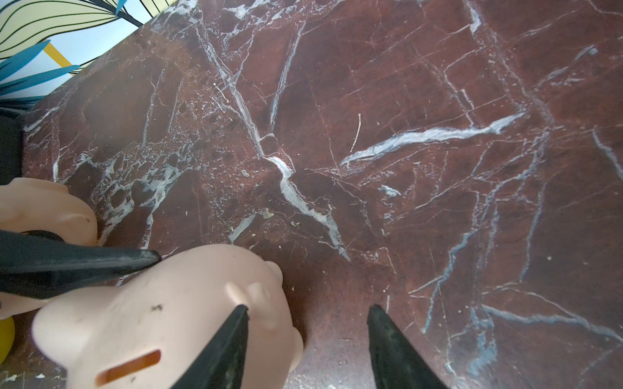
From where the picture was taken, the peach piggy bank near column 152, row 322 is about 9 cm away.
